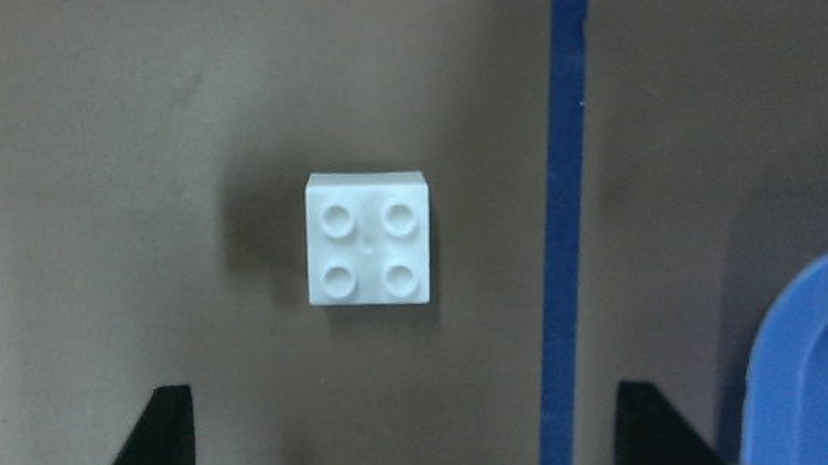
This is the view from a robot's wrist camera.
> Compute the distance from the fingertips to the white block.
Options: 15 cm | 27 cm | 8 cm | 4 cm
4 cm
